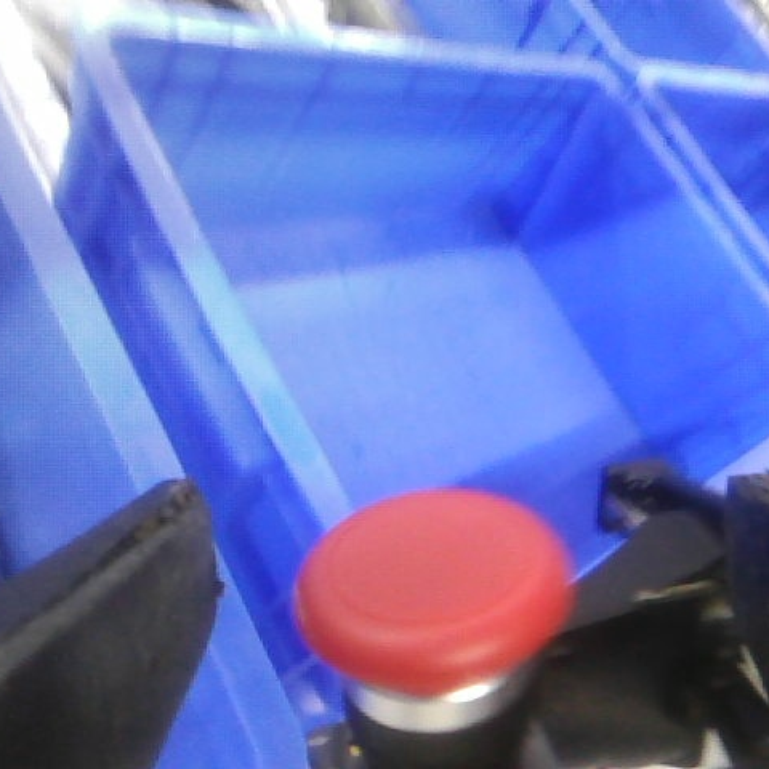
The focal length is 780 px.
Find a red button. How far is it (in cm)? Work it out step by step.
Position in the image: (433, 591)
Endpoints: (303, 632), (563, 549)
Size in pixels = √((563 − 303)² + (632 − 549)²) = 273 px
True size ≈ 4.4 cm
Depth = focal length × true size ÷ size in pixels = 780 × 4.4 ÷ 273 = 12.6 cm
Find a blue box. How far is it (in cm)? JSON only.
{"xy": [60, 433], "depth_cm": 28.2}
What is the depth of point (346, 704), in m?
0.134
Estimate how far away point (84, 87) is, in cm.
33.4
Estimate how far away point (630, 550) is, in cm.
18.7
